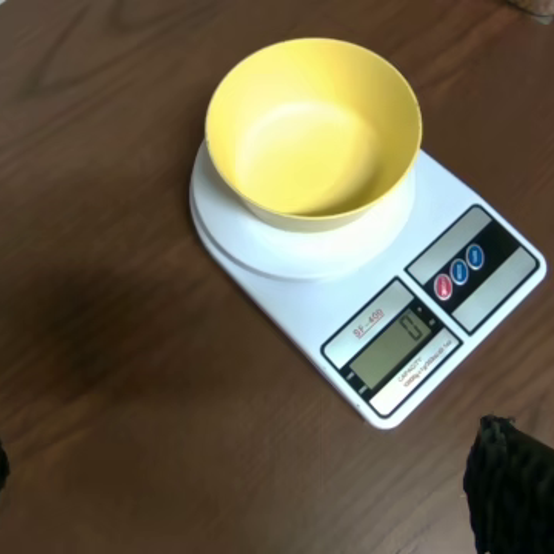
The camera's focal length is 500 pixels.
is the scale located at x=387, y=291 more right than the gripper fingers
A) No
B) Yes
B

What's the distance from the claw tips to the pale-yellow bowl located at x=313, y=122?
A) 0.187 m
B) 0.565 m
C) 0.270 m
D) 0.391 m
C

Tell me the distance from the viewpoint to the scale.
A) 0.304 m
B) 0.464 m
A

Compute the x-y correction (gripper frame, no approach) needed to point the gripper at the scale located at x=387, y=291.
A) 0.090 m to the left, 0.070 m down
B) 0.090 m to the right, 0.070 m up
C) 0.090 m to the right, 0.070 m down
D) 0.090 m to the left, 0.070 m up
C

